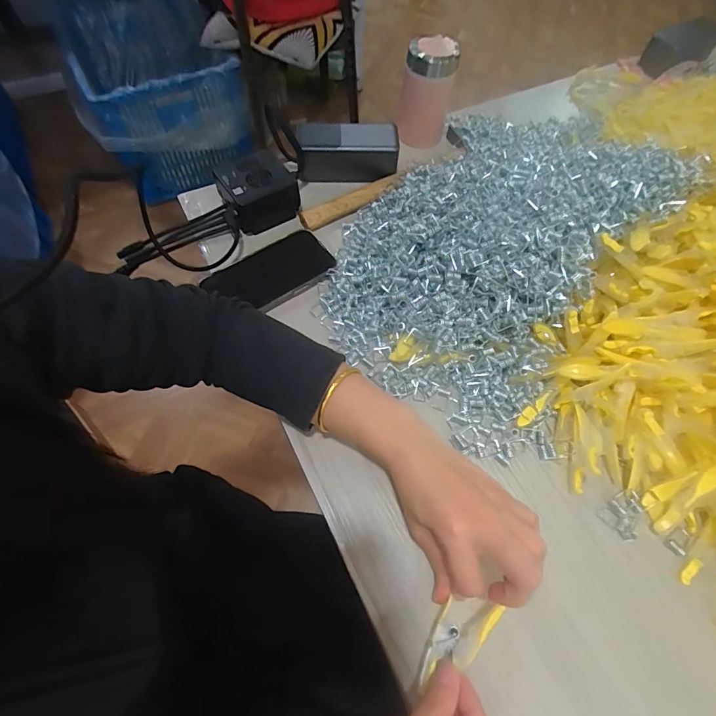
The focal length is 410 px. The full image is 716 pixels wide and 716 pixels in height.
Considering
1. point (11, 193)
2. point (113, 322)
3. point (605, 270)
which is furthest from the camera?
point (11, 193)

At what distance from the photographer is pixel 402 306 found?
41.6 centimetres

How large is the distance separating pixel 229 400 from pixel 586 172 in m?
1.005

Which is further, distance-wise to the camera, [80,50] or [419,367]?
[80,50]

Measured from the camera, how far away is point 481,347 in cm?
40.1

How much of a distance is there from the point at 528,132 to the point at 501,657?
64.0cm

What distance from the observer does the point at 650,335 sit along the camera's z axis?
35.5cm

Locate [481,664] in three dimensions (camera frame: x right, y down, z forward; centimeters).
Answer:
(9.5, 23.5, 31.1)

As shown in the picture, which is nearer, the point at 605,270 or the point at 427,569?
the point at 427,569

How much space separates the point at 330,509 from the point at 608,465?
0.259m

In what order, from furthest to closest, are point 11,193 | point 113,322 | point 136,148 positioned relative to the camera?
point 136,148
point 11,193
point 113,322

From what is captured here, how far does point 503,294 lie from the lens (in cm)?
38.5

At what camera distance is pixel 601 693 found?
1.024 ft

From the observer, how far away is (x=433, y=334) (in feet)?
1.302

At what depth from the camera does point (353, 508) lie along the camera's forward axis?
35.4 centimetres

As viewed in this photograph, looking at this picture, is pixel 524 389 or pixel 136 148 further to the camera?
pixel 136 148

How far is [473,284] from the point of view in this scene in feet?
1.265

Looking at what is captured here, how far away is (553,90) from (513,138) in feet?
0.731

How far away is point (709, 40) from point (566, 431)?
84.2cm

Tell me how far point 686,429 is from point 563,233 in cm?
20.4

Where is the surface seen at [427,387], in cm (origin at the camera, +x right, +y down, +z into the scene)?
(6.9, 3.0, 40.2)

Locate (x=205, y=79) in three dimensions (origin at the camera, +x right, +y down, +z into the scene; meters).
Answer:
(-0.447, -0.819, 1.191)

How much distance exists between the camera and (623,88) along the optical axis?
690 mm
